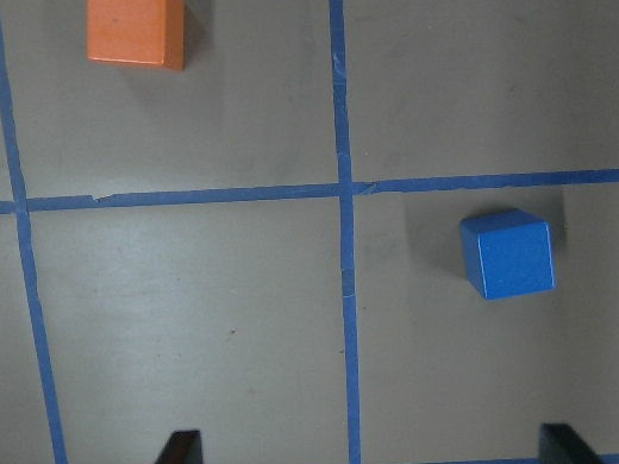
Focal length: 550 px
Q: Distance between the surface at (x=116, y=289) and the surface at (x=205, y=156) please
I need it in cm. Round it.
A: 13 centimeters
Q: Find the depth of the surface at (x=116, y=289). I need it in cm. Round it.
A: 43 centimeters
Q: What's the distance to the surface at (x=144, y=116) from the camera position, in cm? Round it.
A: 41 centimeters
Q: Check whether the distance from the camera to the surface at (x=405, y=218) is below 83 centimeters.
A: Yes
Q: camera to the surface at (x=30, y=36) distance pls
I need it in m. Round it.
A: 0.40 meters
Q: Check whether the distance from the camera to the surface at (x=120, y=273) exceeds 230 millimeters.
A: Yes
